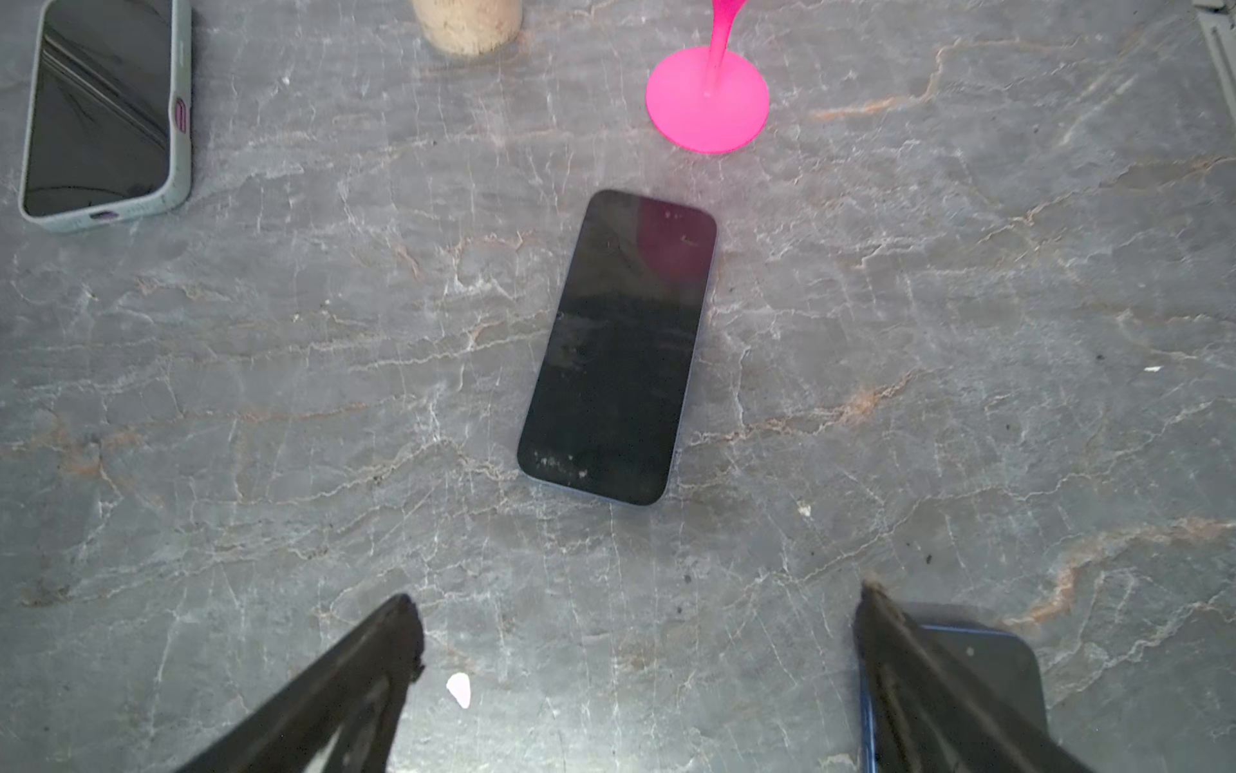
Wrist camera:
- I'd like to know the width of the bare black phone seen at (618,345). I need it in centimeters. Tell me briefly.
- The bare black phone seen at (618,345) has a width of 7.0 centimeters.
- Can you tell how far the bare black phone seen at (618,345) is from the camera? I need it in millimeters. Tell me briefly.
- The camera is separated from the bare black phone seen at (618,345) by 212 millimeters.
